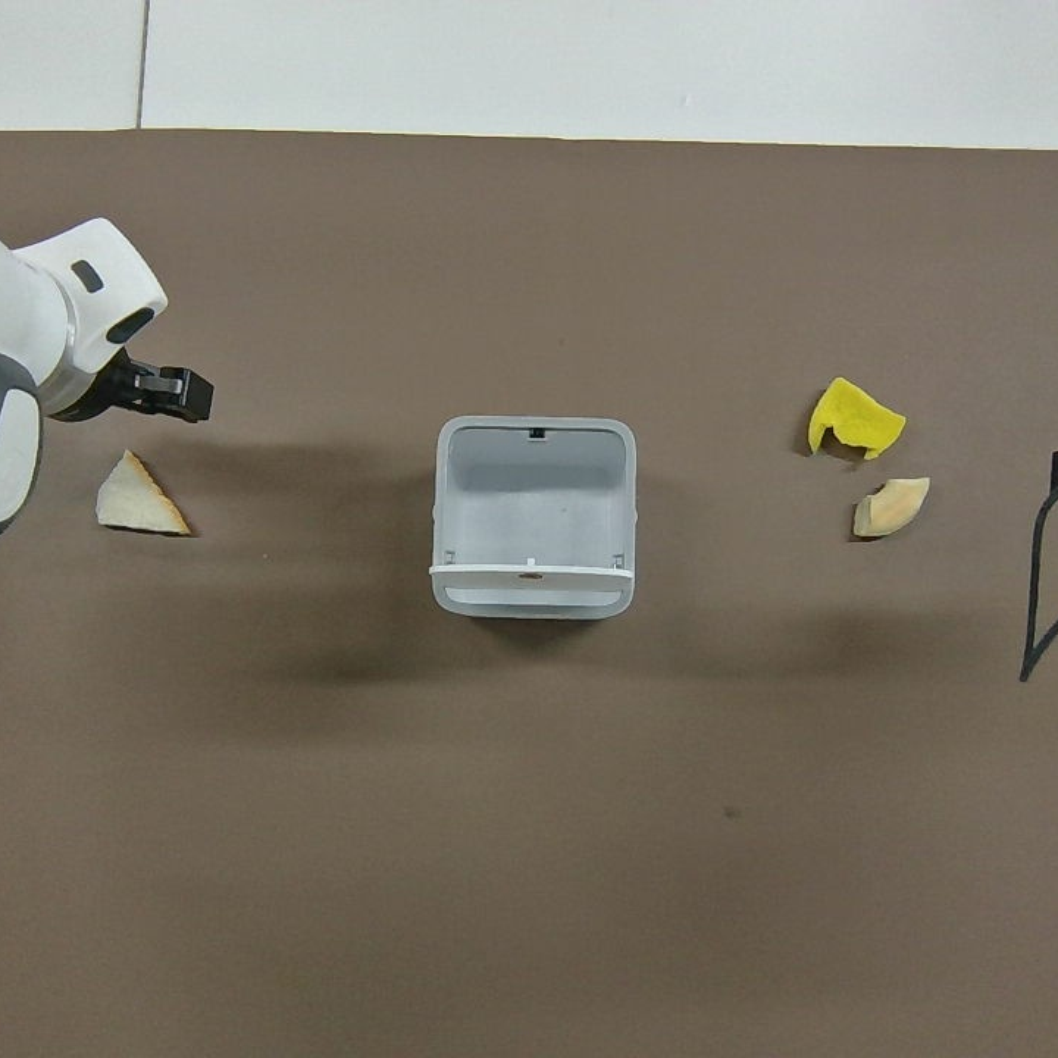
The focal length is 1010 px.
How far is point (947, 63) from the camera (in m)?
0.95
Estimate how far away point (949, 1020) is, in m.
0.83
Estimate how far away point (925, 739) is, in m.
0.86
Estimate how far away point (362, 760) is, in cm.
85.3
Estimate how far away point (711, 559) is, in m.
0.88
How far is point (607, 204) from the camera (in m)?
0.93
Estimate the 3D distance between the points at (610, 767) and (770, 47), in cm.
68.1
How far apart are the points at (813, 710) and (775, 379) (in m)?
0.29
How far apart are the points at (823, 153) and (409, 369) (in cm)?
43.3
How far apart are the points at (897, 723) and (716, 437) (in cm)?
29.1
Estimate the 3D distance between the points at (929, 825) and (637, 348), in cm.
48.1
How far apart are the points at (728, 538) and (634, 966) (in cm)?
36.6
